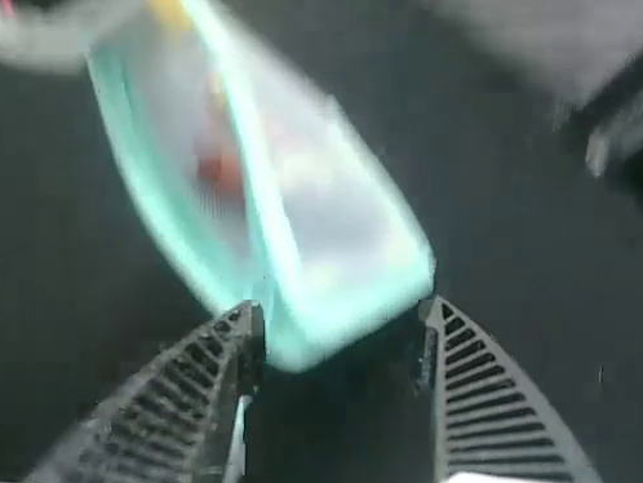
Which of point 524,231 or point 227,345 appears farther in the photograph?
point 524,231

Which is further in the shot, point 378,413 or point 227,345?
point 378,413

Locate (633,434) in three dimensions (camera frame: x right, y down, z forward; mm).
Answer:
(162, 100, 301)

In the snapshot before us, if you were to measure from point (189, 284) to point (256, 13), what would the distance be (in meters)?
0.193

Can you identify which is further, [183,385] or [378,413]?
[378,413]

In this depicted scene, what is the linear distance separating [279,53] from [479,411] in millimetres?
302

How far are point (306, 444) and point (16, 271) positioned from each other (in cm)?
14.1

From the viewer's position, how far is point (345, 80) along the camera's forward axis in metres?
0.364

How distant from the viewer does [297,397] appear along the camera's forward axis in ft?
0.846

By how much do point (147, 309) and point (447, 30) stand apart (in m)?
0.300

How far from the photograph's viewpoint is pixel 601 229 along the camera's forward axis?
14.57 inches

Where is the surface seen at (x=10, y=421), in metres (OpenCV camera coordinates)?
(-0.114, 0.066, 0.218)

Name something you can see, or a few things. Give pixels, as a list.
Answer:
- pouch (288,213)

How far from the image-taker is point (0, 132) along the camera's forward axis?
0.275 m

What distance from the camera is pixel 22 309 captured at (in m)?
0.240

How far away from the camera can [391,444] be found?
0.855 feet

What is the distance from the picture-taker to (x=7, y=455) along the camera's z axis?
213mm

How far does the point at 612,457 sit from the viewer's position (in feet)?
0.955
